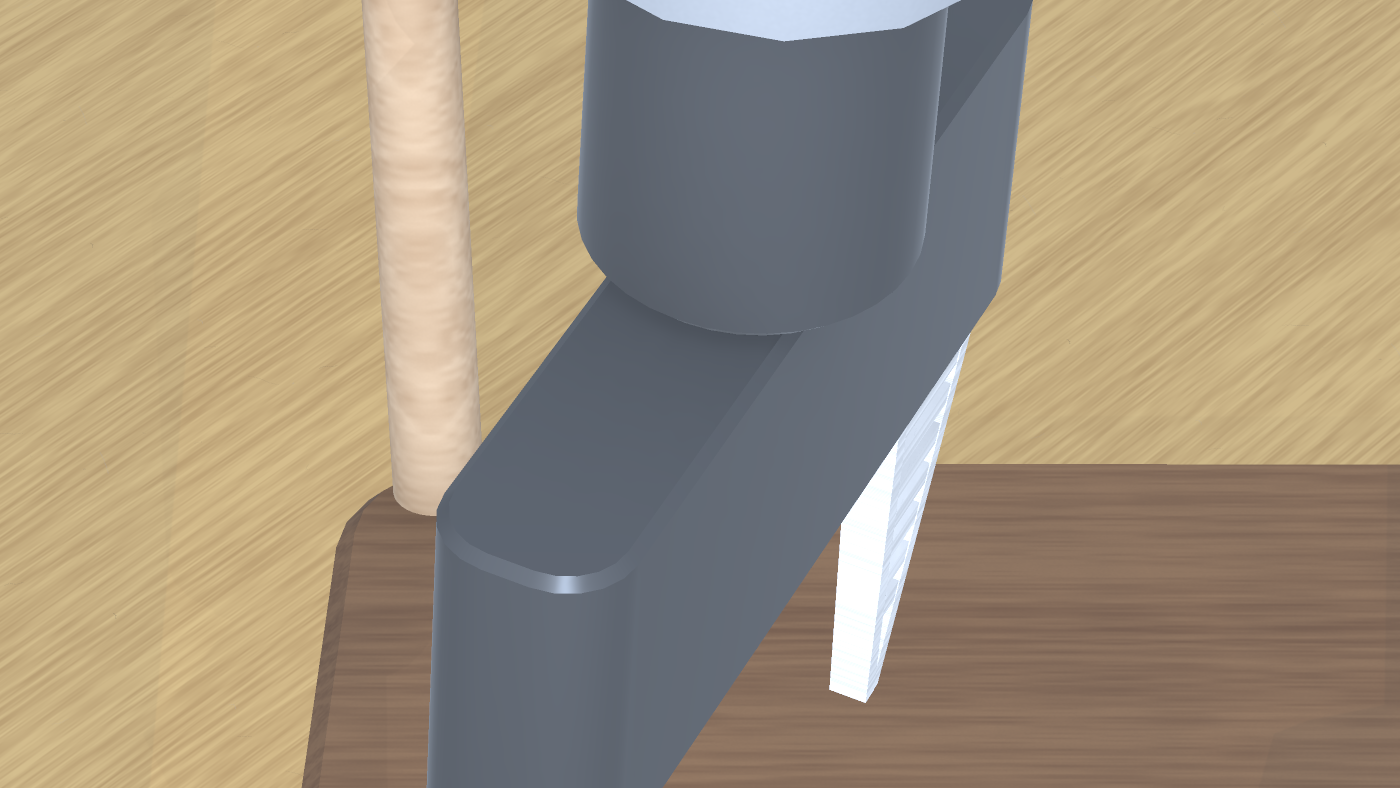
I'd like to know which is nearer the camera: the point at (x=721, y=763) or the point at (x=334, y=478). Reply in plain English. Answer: Comparing how far the point at (x=721, y=763) and the point at (x=334, y=478) are from the camera, the nearer is the point at (x=721, y=763).
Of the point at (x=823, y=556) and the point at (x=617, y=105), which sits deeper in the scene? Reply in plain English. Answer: Out of the point at (x=823, y=556) and the point at (x=617, y=105), the one further from the camera is the point at (x=823, y=556).
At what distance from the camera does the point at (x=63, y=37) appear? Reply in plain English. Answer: In this image, the depth of the point at (x=63, y=37) is roughly 308 centimetres.
